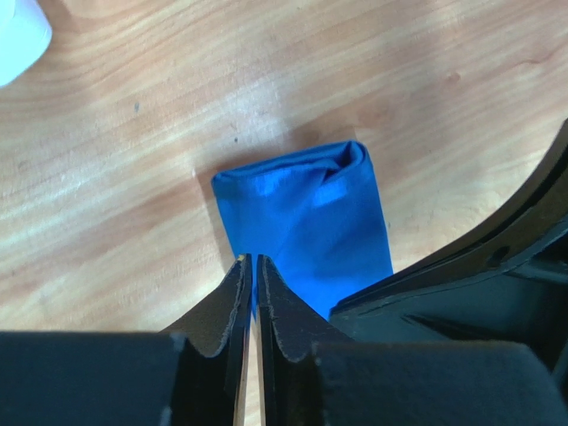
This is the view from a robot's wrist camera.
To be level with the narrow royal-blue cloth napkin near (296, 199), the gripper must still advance 4 cm.
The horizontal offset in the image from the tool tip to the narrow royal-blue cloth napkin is 2 cm to the right.
